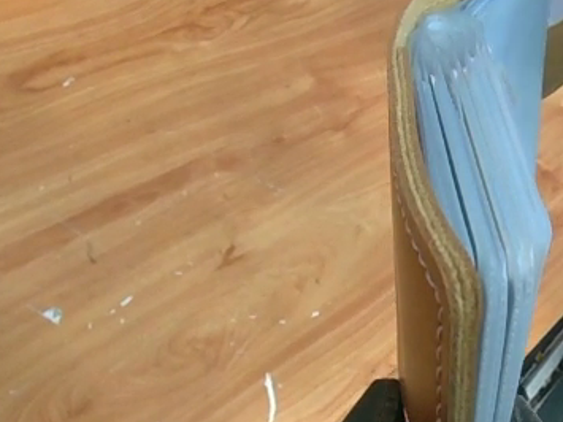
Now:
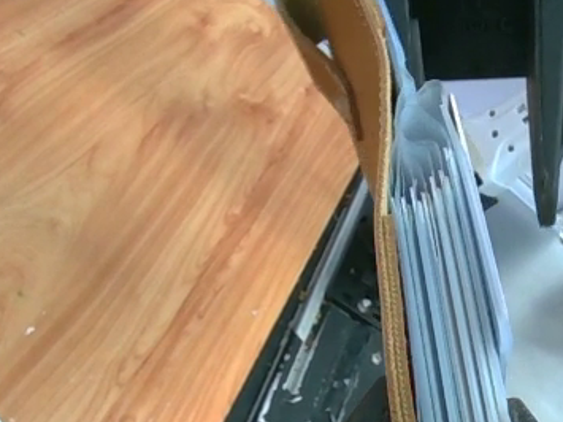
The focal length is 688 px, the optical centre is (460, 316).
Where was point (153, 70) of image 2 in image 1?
hidden
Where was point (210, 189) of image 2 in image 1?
hidden
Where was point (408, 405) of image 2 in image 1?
moved
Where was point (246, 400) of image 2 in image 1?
out of view
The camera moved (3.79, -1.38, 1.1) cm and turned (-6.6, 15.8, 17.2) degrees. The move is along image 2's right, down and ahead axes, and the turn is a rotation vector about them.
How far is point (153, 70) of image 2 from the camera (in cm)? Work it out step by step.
In image 1: hidden, so can't triangulate
Depth ~ 59.7 cm
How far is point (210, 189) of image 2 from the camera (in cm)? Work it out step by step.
In image 1: hidden, so can't triangulate
Depth ~ 58.2 cm
